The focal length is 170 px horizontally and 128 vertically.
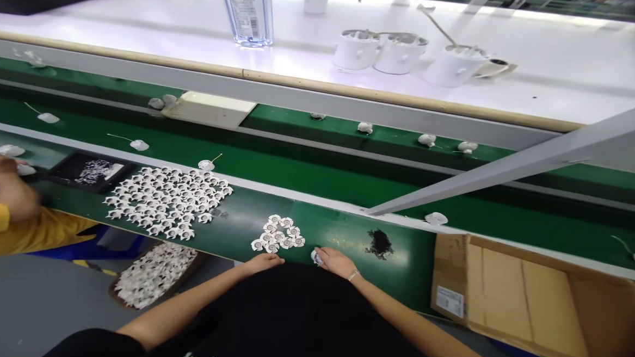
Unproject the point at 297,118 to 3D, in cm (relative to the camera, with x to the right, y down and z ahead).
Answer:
(-10.8, -41.4, 87.0)

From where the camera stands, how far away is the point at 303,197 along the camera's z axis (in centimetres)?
62.9

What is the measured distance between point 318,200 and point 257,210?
22.6 centimetres

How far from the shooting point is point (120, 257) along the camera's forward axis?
0.941 meters

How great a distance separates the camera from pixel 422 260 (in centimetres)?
61.9

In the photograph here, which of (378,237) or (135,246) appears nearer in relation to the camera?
(378,237)

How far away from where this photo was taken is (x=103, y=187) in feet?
1.623

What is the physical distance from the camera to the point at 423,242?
64.3 cm

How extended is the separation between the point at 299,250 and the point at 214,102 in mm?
980

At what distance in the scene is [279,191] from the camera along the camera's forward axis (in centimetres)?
61.9

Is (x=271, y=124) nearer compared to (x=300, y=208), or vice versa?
(x=300, y=208)

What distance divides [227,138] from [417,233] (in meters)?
0.916

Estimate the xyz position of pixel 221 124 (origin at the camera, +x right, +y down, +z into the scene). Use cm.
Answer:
(-45.7, -34.3, 73.7)

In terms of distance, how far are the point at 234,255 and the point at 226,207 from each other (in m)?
0.203

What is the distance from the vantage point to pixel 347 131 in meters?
0.897

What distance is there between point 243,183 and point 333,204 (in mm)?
351

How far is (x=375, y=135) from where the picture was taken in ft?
3.050

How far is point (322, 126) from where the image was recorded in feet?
2.922

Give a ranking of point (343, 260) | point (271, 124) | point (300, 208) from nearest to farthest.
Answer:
1. point (343, 260)
2. point (300, 208)
3. point (271, 124)

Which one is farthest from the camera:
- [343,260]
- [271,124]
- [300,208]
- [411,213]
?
[271,124]

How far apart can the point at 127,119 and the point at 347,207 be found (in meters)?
1.107

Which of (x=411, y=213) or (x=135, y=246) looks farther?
(x=135, y=246)

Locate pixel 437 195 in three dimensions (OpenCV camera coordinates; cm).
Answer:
(23.7, 4.4, 38.3)
